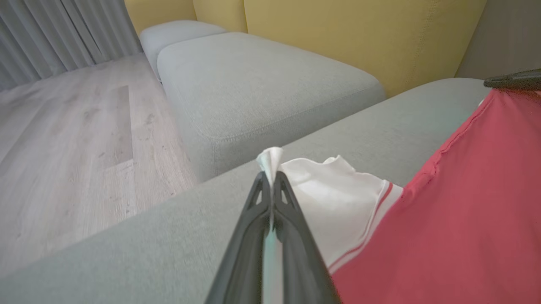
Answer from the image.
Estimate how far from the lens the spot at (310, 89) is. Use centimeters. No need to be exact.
53 centimeters
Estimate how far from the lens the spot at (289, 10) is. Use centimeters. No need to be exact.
91 centimeters
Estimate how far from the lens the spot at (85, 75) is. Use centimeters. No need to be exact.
217 centimeters
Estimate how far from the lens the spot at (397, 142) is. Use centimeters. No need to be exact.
30 centimeters
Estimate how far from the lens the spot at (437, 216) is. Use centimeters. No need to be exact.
19 centimeters
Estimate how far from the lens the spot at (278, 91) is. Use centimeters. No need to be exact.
52 centimeters
